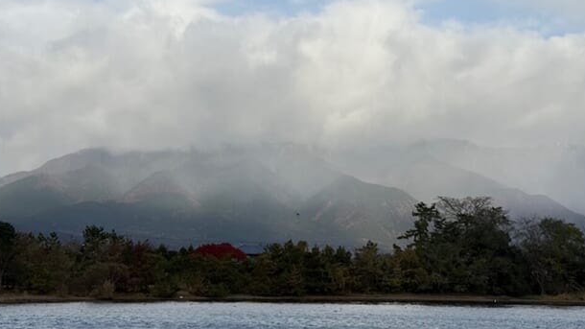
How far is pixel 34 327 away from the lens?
62078 mm

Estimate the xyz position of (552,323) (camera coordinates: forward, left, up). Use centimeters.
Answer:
(7926, -2394, -1465)

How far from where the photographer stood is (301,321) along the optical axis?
243 ft

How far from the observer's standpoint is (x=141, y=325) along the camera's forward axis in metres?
66.6

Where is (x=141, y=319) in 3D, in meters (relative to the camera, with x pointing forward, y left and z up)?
(73.08, 12.93, -13.30)

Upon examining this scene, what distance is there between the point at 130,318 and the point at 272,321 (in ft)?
40.8

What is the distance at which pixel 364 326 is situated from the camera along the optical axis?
229ft

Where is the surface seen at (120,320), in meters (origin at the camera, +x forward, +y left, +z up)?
(71.86, 14.49, -13.17)

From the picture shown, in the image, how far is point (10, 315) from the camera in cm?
7462

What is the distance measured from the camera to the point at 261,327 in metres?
66.8

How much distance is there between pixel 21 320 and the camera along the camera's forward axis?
6816 cm

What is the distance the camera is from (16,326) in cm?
6227

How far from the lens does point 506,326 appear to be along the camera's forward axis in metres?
73.8
